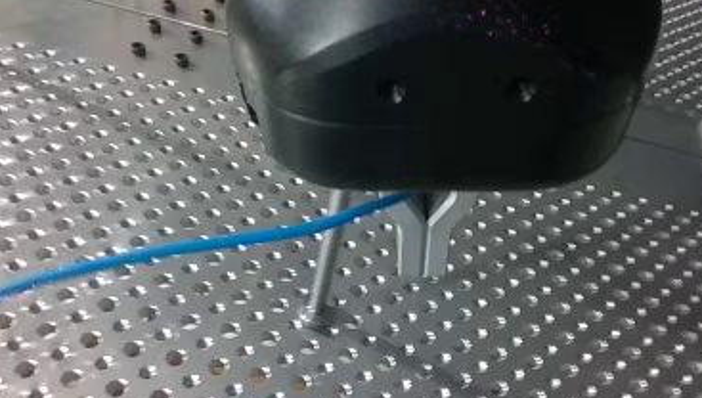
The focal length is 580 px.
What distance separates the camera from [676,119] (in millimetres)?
485

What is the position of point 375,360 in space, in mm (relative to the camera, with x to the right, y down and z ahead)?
(13, 82, 292)

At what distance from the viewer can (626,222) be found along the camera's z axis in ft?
1.285

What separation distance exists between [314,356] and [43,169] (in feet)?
0.620

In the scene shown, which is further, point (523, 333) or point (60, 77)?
point (60, 77)

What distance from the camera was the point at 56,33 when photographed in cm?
41.7

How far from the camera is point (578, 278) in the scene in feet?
1.151

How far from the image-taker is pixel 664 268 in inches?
14.48

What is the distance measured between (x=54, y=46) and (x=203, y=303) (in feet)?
0.746

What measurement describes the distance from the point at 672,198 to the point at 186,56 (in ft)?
1.191

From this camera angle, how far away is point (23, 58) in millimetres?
397

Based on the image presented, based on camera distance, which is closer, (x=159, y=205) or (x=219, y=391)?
(x=219, y=391)

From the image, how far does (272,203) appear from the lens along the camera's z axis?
350 millimetres

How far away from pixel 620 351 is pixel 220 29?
35.7 centimetres

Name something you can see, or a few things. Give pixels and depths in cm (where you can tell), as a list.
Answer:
- blue cable (157,255)
- thin metal post (324,263): 26.7 cm

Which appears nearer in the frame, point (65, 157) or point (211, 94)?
point (65, 157)

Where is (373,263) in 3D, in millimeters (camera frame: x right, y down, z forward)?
(13, 37, 332)

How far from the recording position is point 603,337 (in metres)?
0.324
